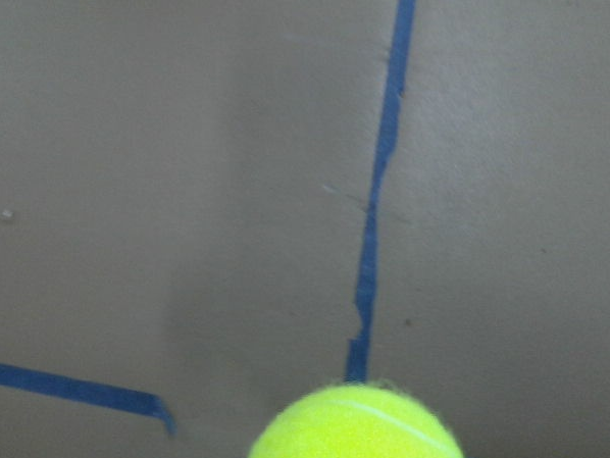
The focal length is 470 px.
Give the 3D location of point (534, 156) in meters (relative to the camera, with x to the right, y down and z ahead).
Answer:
(0.117, -0.037, 0.240)

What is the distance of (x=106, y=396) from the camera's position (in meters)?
0.229

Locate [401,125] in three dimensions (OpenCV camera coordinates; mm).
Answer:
(51, -55, 251)

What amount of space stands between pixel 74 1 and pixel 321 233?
0.217 meters

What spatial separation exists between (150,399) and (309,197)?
0.412ft

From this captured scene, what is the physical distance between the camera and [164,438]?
222 millimetres

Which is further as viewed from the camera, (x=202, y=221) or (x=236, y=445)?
(x=202, y=221)

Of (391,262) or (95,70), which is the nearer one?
(391,262)

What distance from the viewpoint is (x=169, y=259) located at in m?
0.244

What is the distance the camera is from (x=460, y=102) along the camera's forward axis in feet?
0.824

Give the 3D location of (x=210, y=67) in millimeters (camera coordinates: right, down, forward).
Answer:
(-54, -93, 272)

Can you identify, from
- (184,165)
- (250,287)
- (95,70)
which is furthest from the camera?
(95,70)

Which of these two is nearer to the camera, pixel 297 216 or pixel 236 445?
pixel 236 445

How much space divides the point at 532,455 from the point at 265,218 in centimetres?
16.4

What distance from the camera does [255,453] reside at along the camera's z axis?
5.49 inches

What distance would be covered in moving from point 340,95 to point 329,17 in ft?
0.167

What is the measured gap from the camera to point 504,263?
0.744 feet

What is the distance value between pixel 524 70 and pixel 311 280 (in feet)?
0.527

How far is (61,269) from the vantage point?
249 mm

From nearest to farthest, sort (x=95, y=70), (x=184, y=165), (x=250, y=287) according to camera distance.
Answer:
(x=250, y=287) → (x=184, y=165) → (x=95, y=70)

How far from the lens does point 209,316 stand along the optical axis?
0.234m

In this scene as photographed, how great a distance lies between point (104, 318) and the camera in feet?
0.786
